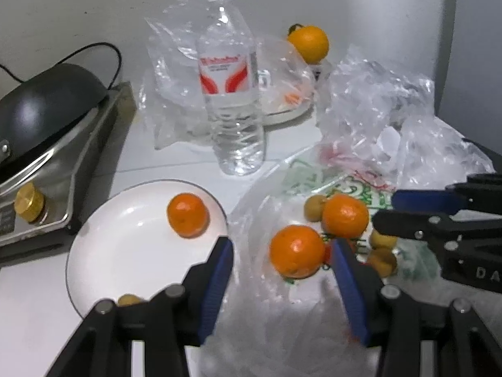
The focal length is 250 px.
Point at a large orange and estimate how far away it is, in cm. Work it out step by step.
Location: (296, 250)
Edges: (269, 249), (324, 254)
Span in the image = √((324 - 269)² + (254 - 249)²) = 55 px
Physical span ≈ 4.3 cm
Distance = focal length × physical span / span in the image = 250 × 4.3 / 55 = 19.5 cm
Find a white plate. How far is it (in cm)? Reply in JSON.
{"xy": [126, 248], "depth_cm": 21.9}
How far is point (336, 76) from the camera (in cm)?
27.1
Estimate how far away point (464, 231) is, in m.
0.10
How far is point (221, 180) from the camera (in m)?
0.31
